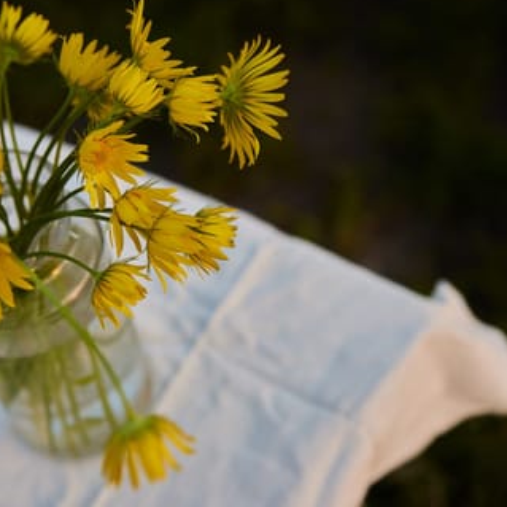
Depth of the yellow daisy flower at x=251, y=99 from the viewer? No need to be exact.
60 centimetres
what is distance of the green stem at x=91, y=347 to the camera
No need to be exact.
61 centimetres
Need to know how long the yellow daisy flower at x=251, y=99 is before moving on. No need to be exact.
5 centimetres
